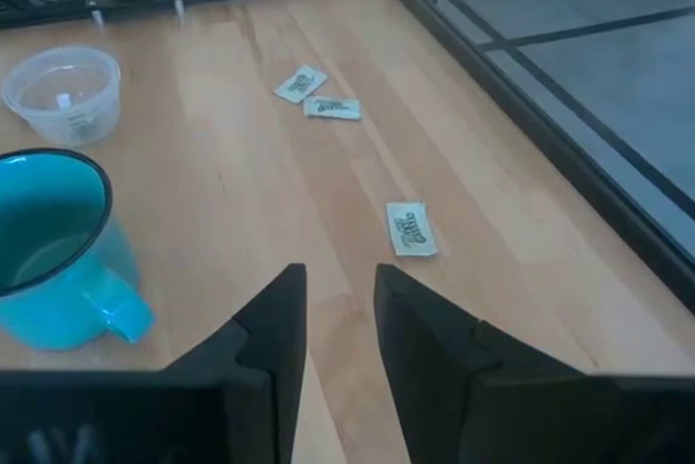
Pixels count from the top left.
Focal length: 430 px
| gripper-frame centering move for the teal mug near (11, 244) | Left by 22 cm and down by 7 cm. |
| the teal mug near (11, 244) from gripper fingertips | 30 cm. |
